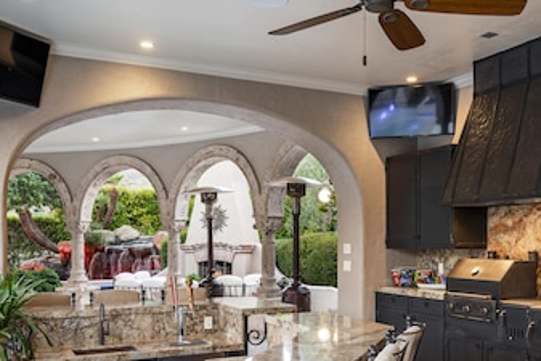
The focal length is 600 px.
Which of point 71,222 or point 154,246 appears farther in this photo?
point 154,246

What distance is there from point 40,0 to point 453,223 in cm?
417

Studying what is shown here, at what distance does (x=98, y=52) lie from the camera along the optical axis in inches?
235

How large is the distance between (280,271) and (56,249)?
236 inches

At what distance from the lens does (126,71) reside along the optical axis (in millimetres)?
6119

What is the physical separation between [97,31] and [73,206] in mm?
7978

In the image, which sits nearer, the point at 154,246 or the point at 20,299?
the point at 20,299

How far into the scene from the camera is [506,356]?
4988 mm

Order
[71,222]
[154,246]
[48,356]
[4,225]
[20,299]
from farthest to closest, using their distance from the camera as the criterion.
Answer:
[154,246] > [71,222] > [4,225] > [48,356] > [20,299]

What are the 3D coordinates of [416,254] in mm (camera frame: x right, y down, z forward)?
(1781, 897, 7176)

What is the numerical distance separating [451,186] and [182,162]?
676 centimetres

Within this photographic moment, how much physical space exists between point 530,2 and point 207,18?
250 cm

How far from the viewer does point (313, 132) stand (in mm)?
6816

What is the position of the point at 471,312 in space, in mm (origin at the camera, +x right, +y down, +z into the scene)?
(1871, 1225, 5380)

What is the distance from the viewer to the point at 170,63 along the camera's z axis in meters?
6.25

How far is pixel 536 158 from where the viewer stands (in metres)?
5.00

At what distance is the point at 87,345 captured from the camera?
473 centimetres

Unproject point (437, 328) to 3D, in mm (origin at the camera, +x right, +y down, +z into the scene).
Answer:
(1678, 1485, 5831)

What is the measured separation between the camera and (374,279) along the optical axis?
692cm

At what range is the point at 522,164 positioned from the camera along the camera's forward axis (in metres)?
5.16

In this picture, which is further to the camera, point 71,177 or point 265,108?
point 71,177

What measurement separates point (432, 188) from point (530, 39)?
1850mm

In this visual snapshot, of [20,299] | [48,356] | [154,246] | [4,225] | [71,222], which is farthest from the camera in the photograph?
[154,246]
